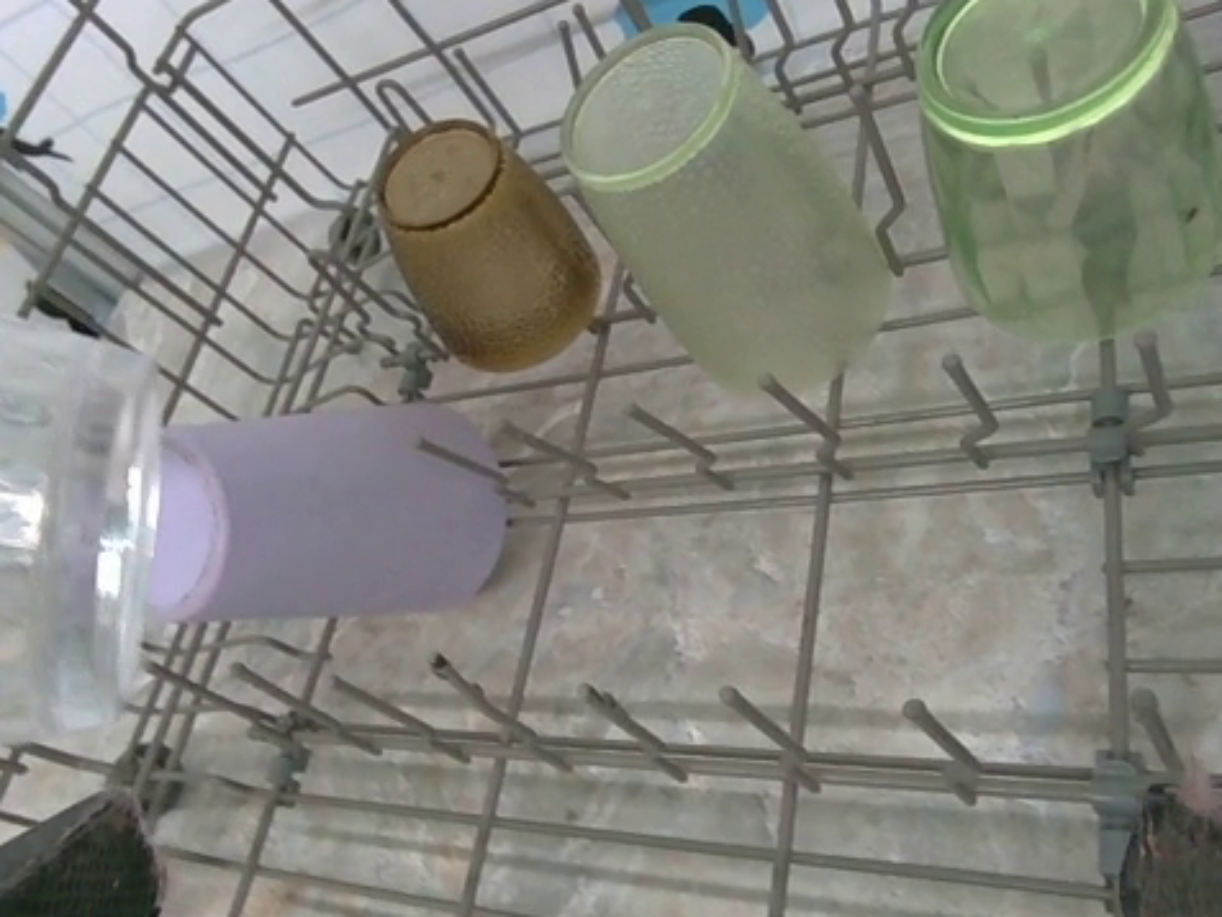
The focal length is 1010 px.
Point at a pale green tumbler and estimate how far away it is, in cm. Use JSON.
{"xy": [727, 217], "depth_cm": 29.0}
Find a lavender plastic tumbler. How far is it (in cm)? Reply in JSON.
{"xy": [293, 515], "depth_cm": 31.7}
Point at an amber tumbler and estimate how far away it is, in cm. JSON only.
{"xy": [499, 268], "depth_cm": 36.4}
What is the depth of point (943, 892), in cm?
29.0
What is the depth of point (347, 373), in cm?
57.0
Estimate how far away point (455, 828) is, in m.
0.388
